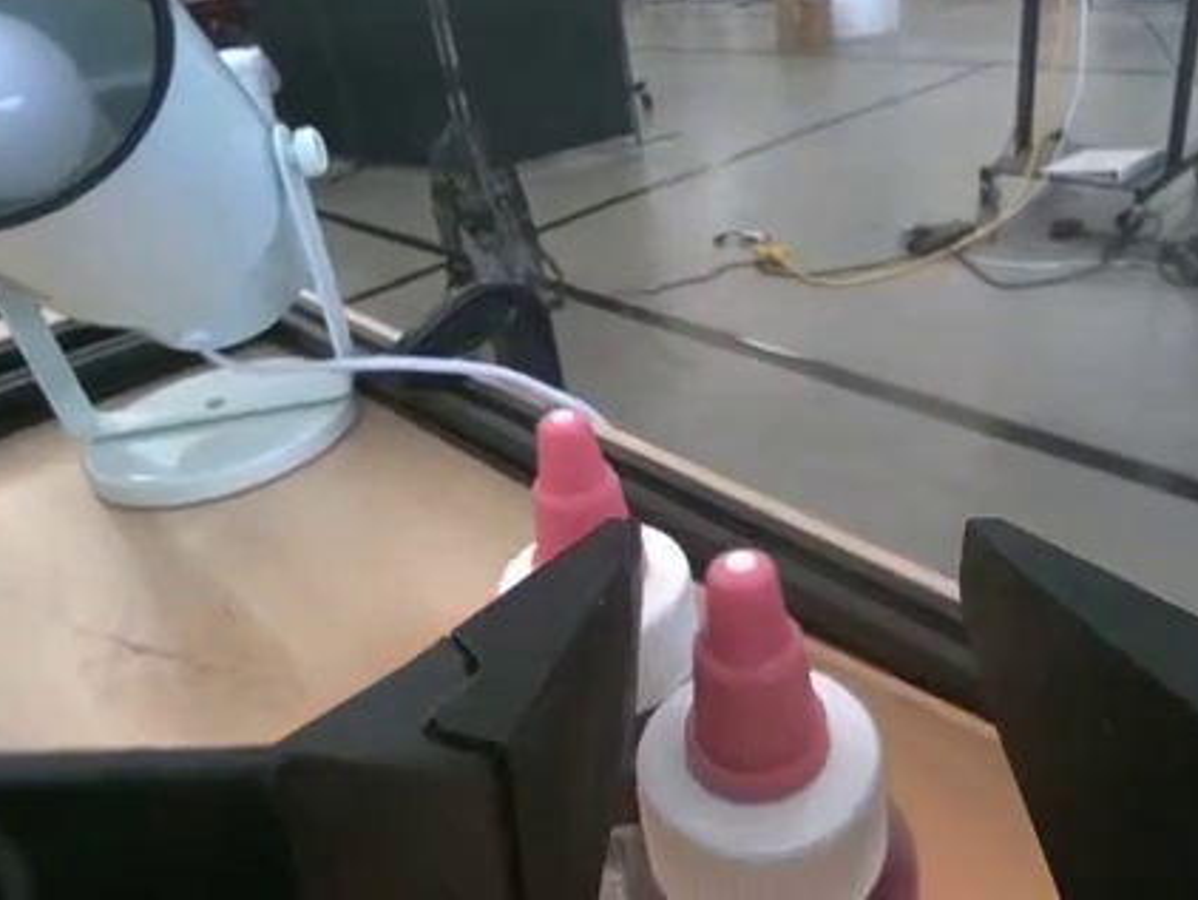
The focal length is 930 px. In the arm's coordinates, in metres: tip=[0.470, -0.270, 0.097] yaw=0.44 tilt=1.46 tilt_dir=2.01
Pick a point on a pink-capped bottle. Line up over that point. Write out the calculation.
Pink-capped bottle: at (756, 728)
Where the gripper would land: below the image
Gap right in the image ≈ -0.007 m
Gap up in the image ≈ -0.023 m, ignoring height (the point only appears above the landing spot because of the viewpoint)
Image right, in the arm's axes = (cos(yaw), sin(yaw)) = (cos(0.44), sin(0.44)) = (0.905, 0.426)
Image up, in the arm's axes = (-sin(yaw), cos(yaw)) = (-0.426, 0.905)
Move = gap right × image right + gap up × image up = -0.007 × (0.905, 0.426) + (-0.023) × (-0.426, 0.905) = (0.003, -0.024) m
Goal = tip + move = (0.470, -0.270) + (0.003, -0.024) = (0.473, -0.294) m
Length of the move = √(0.003² + (-0.024)²) = 0.024 m
Lined up before moving (within 0.02 m)? 0.024 ≥ 0.02, so no
